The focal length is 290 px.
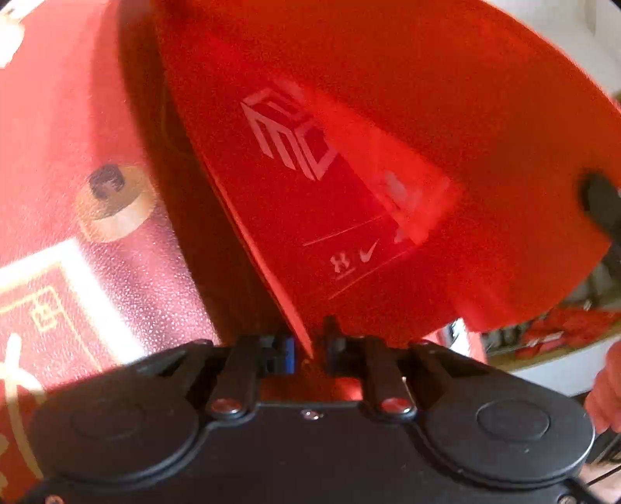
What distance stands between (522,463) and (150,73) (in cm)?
24.1

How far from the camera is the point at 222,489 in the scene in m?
0.039

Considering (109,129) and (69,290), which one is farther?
(109,129)

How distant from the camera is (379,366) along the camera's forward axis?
83 mm

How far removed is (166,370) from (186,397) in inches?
0.73

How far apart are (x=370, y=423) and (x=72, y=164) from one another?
0.496 feet

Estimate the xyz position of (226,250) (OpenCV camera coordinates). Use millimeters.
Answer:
(-43, -5, 143)

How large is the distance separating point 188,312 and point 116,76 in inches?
5.81

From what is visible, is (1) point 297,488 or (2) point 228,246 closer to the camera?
(1) point 297,488

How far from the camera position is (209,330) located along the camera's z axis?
12.5 centimetres

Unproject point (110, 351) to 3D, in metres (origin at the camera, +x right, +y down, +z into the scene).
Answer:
(-0.079, 0.035, 0.091)

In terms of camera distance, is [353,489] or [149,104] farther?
[149,104]

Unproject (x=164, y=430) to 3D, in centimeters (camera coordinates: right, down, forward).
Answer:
(-3.2, 3.6, 5.0)

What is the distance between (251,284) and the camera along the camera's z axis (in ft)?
0.488

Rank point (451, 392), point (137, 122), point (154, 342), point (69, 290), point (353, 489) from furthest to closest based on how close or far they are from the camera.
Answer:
point (137, 122) → point (154, 342) → point (69, 290) → point (451, 392) → point (353, 489)

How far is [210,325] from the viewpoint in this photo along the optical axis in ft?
0.414

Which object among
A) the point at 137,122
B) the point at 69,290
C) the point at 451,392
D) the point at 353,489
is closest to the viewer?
the point at 353,489

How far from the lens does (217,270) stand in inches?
5.40

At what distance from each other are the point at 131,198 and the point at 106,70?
95 millimetres

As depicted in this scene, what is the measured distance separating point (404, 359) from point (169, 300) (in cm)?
9.7

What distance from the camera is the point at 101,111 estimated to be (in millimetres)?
111

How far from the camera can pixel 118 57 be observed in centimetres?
12.2

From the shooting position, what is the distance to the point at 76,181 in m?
0.095
